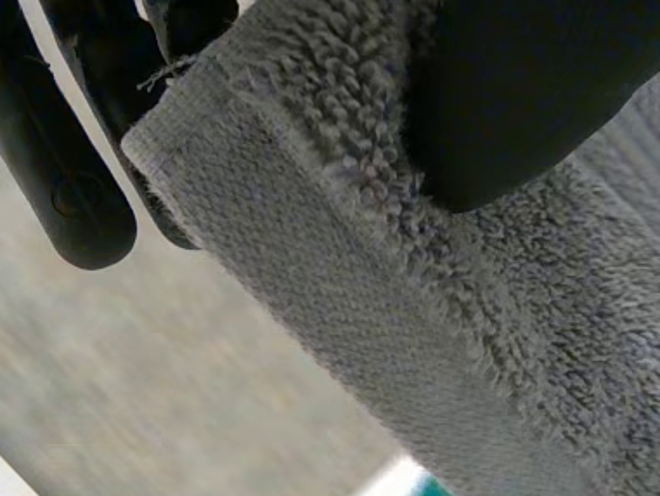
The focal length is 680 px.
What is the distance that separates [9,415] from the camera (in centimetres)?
68.6

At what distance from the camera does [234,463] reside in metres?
0.736

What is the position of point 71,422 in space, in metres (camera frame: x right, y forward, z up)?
(-0.274, 0.699, -0.185)

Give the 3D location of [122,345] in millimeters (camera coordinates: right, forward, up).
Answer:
(-219, 699, -103)

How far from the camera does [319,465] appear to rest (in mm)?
753

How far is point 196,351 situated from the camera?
0.714 m

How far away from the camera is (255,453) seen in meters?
0.739

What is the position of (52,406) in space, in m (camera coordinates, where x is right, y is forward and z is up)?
(-0.293, 0.693, -0.168)

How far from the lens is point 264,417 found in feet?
2.415

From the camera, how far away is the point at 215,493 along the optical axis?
736 millimetres

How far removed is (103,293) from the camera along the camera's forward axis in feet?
2.257

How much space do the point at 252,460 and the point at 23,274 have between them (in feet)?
1.031

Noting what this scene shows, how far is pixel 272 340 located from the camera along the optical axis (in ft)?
2.388

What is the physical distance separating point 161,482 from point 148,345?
0.154 metres

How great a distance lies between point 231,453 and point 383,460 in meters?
0.170
